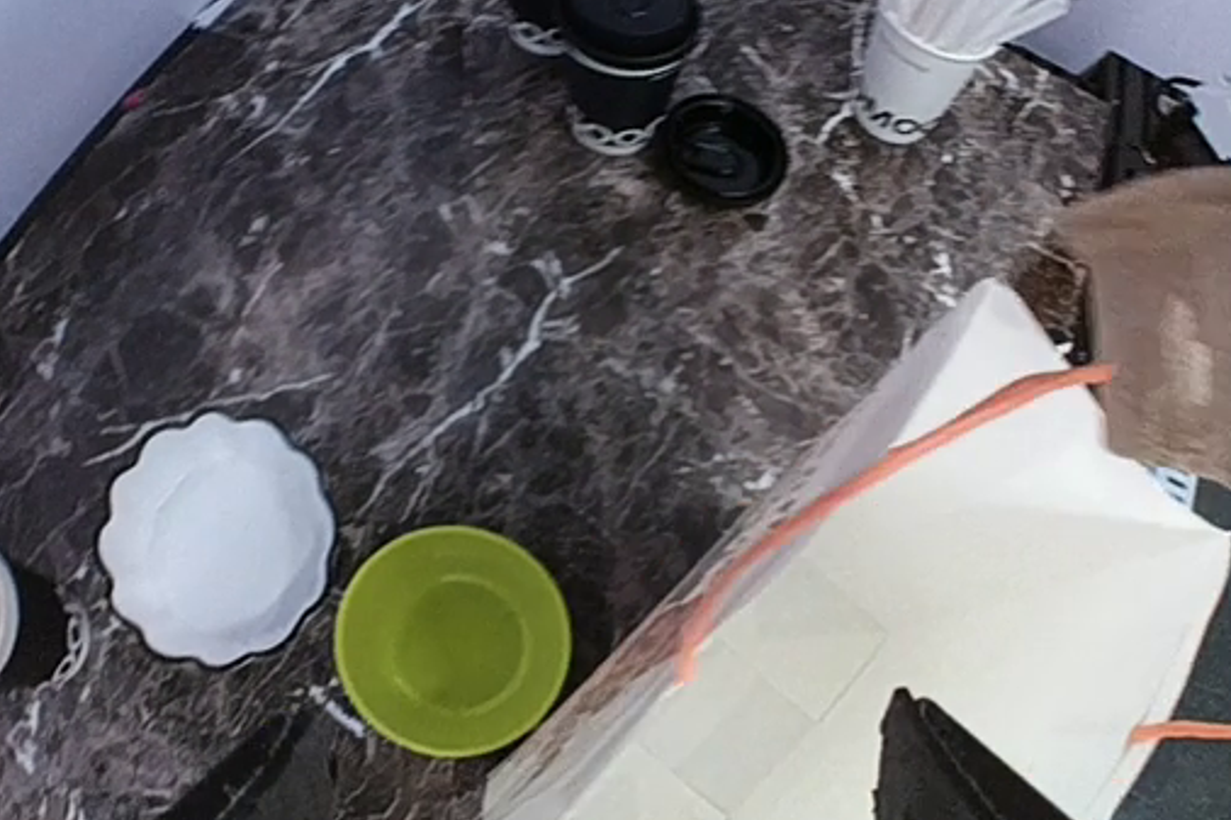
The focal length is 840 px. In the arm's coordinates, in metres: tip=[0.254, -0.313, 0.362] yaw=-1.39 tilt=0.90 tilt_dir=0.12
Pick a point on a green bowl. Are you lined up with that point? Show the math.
Green bowl: at (451, 621)
Where the gripper would land if lowered straight down: (552, 728)
Offset right in the picture ≈ -0.054 m
Offset up in the picture ≈ 0.056 m
Picture right, in the arm's axes = (cos(yaw), sin(yaw)) = (cos(-1.39), sin(-1.39)) = (0.180, -0.984)
Picture up, in the arm's axes = (-sin(yaw), cos(yaw)) = (0.984, 0.180)
Move = offset right × picture right + offset up × picture up = -0.054 × (0.180, -0.984) + 0.056 × (0.984, 0.180) = (0.045, 0.063) m
Goal = tip + move = (0.254, -0.313) + (0.045, 0.063) = (0.299, -0.250) m
Length of the move = √(0.045² + 0.063²) = 0.077 m
Lined up (within 0.02 m)? 0.077 ≥ 0.02, so no
